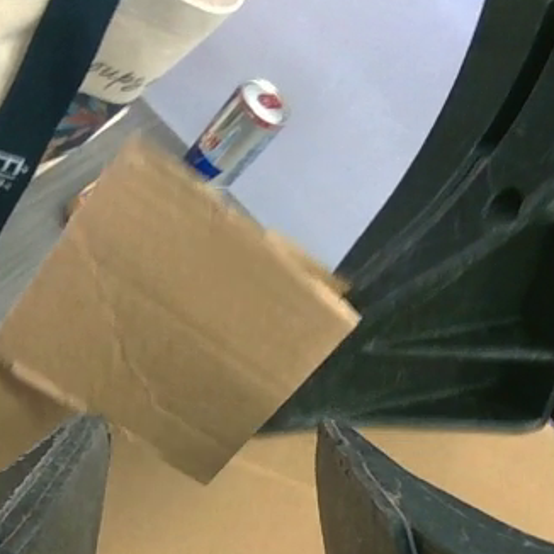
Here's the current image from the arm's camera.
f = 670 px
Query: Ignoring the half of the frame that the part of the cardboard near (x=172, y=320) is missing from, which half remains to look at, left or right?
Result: Left
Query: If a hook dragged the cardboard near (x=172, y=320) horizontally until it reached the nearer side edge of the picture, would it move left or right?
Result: Left
